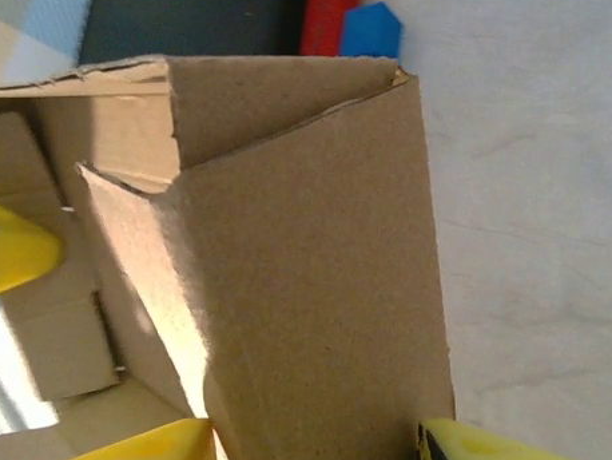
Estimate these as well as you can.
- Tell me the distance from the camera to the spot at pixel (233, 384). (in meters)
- About 0.072 m.
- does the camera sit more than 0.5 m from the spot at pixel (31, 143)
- Nope.
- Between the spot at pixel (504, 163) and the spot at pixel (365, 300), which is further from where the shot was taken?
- The spot at pixel (504, 163).
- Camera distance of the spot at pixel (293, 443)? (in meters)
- About 0.079 m.
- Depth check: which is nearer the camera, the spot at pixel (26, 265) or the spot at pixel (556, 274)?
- The spot at pixel (26, 265).
